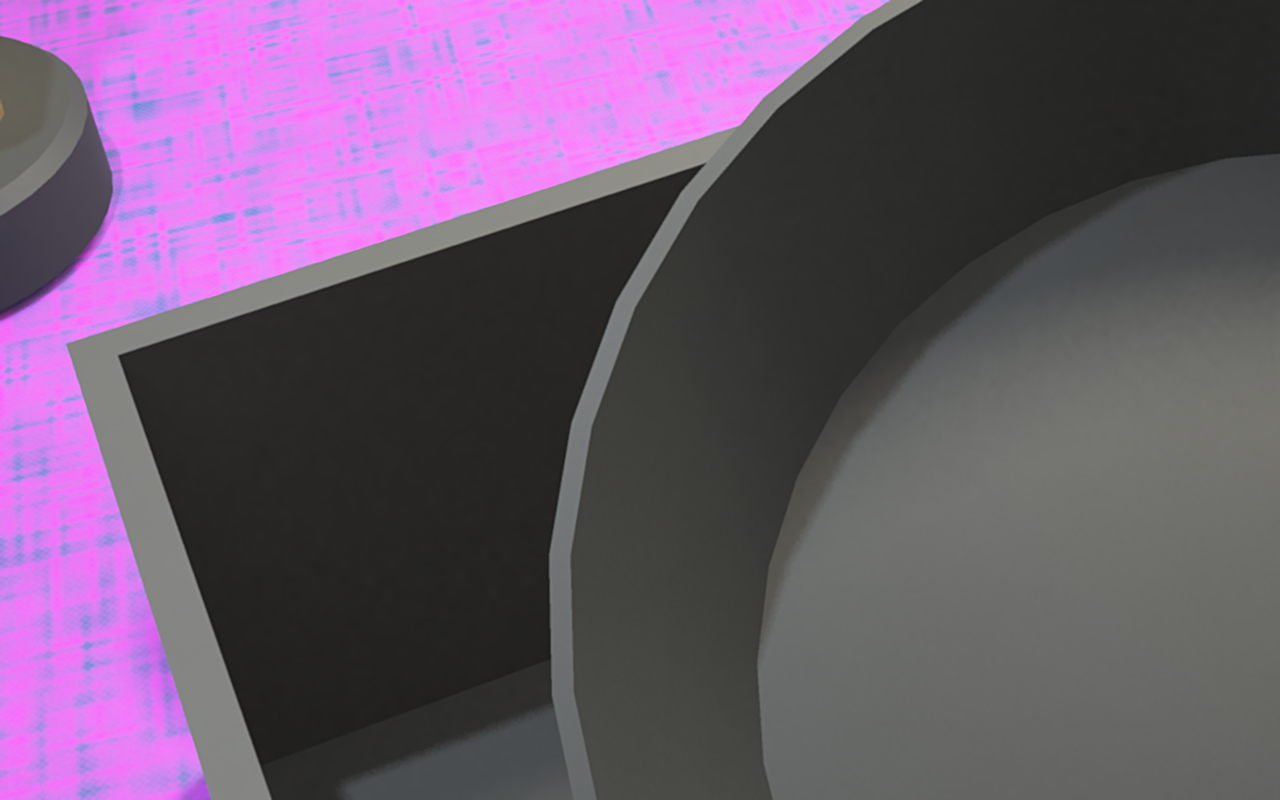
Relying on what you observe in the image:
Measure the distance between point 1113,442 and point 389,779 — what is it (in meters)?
0.190

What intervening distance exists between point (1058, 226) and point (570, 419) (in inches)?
4.75

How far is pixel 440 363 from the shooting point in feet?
1.475

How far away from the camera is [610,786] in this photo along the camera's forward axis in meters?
0.315

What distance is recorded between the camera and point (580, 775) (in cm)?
31.2

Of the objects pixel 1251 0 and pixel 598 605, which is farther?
pixel 1251 0

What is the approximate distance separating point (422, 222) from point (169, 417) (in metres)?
0.215

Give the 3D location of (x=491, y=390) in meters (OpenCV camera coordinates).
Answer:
(-0.029, -0.002, 0.459)

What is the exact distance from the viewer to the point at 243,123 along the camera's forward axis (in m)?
0.687

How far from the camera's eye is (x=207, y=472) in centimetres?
44.5

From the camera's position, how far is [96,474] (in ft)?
1.898

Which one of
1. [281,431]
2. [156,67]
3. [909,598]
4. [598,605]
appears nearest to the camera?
[598,605]

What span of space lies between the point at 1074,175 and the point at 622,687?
12.5 centimetres

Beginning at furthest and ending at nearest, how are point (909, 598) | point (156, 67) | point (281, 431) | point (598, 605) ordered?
point (156, 67)
point (281, 431)
point (909, 598)
point (598, 605)

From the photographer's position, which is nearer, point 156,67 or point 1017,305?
point 1017,305

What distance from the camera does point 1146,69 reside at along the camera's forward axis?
383 mm

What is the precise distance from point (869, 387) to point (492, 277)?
0.301ft

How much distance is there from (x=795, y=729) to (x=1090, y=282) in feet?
0.300

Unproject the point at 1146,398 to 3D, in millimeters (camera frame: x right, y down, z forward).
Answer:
(82, 0, 375)

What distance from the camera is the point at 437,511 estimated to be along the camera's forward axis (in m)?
0.473

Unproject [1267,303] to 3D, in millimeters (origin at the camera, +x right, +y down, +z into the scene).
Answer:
(102, -16, 381)

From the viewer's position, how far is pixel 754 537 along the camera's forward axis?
1.199 feet

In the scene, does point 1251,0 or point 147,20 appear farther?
point 147,20
